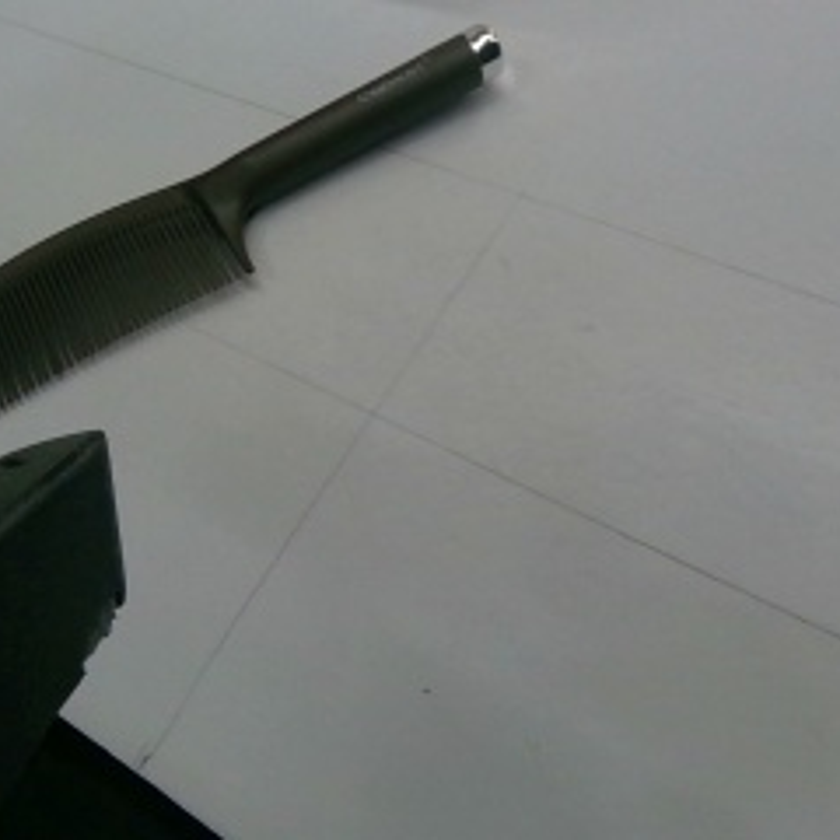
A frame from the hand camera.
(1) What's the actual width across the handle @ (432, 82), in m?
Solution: ~0.018 m
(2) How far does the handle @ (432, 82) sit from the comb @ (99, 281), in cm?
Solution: ~12.9 cm
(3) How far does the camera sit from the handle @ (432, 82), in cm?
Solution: ~25.7 cm
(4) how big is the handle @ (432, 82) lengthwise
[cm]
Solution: ~11.2 cm
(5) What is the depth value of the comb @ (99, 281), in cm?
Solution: ~24.6 cm
